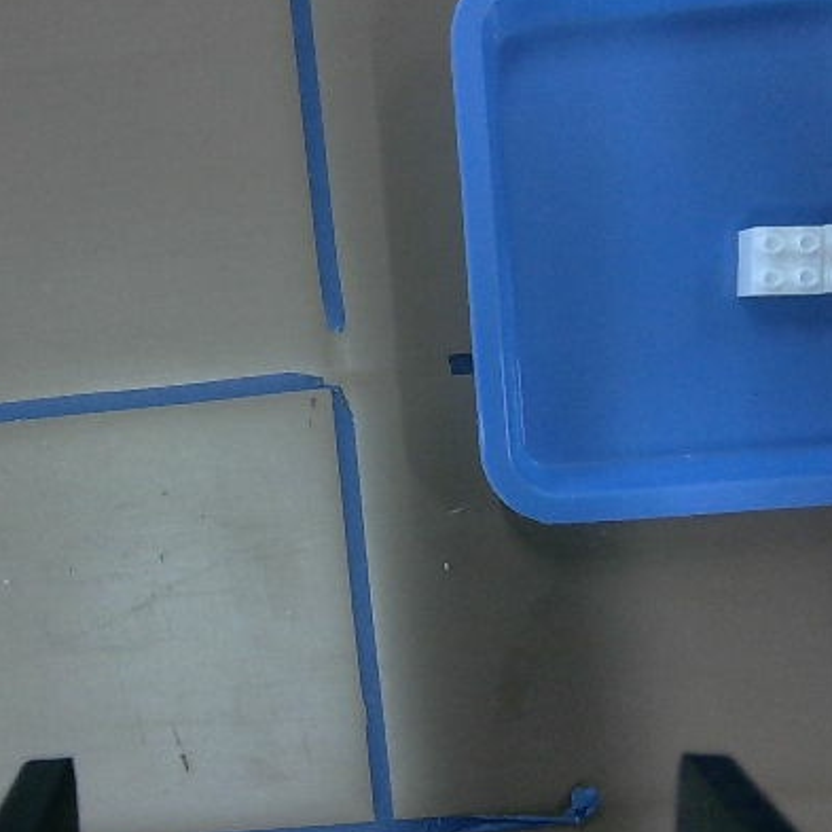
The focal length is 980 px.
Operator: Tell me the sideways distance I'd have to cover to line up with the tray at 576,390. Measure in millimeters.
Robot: 121 millimeters right
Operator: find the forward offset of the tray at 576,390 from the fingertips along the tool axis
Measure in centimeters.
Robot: 33.9 centimeters
